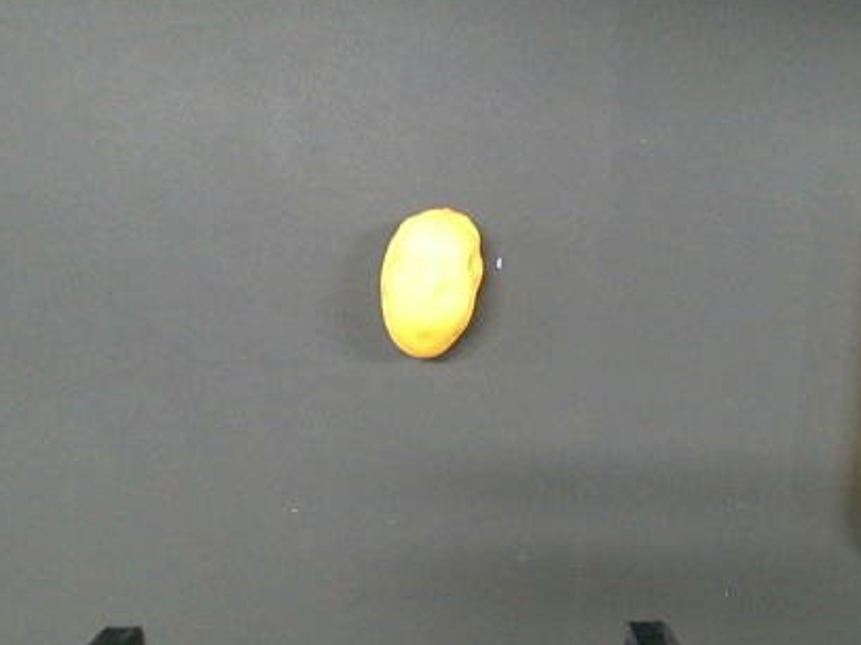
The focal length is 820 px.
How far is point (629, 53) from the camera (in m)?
0.524
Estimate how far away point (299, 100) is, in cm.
52.8
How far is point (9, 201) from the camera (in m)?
0.536
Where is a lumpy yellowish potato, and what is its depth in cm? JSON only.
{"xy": [430, 265], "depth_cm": 49.1}
